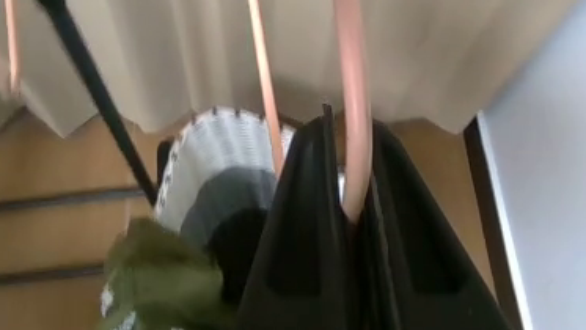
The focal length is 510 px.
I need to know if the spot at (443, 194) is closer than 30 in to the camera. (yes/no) no
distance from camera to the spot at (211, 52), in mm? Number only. 1010
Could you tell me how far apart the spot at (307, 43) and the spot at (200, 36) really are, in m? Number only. 0.207
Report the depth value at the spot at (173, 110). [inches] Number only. 46.3
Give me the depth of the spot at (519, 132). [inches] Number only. 41.1
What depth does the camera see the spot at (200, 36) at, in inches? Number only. 38.2
